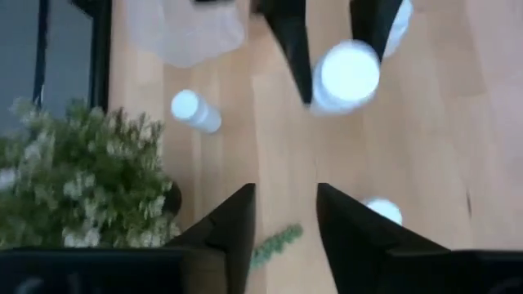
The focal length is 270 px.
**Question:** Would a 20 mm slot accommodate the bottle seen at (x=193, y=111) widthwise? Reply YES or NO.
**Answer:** NO

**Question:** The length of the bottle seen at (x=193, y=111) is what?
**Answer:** 71 mm

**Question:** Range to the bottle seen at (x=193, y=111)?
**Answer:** 306 mm

